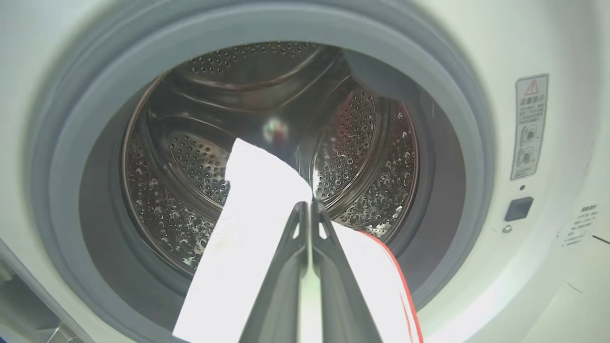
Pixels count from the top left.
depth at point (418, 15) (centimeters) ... 10
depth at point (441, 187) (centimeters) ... 15
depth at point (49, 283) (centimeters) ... 14
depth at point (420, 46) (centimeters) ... 10
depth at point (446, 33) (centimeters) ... 10
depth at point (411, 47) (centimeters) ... 11
